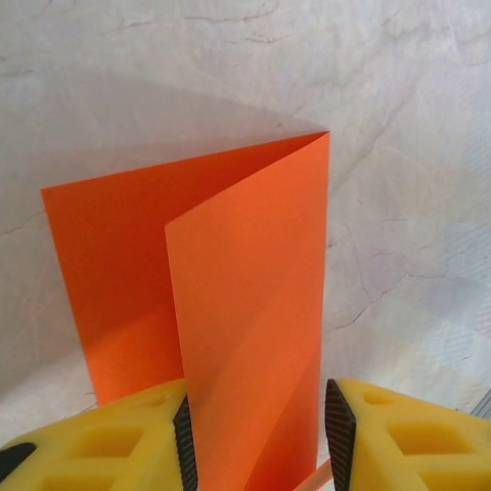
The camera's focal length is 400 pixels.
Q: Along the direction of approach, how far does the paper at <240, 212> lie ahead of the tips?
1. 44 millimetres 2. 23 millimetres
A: 1.
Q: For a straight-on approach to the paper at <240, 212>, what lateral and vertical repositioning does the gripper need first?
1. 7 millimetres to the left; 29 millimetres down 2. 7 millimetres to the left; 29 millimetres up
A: 2.
